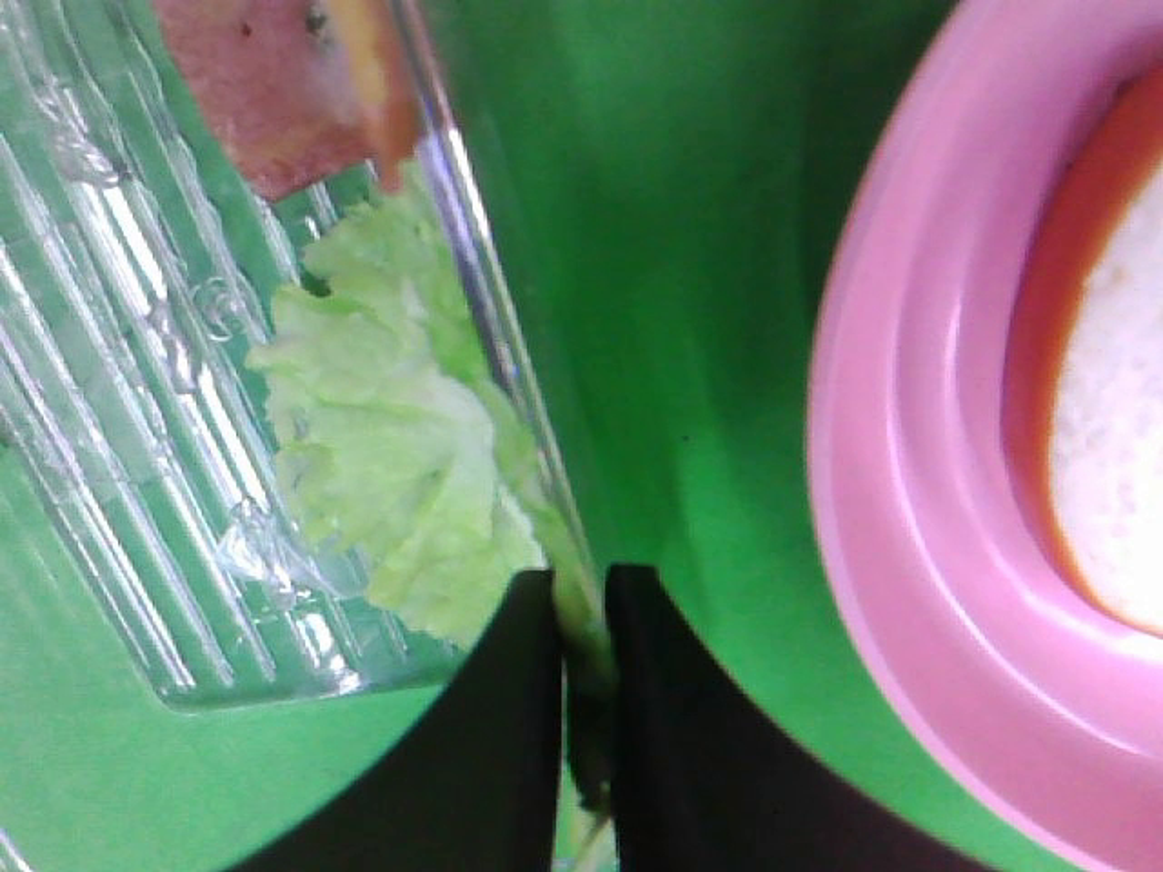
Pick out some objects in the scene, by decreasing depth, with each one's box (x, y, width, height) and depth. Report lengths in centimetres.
1. clear plastic tray: [0, 0, 572, 707], 16.8 cm
2. pink plate: [809, 0, 354, 870], 16.4 cm
3. ham slice: [154, 0, 262, 200], 14.5 cm

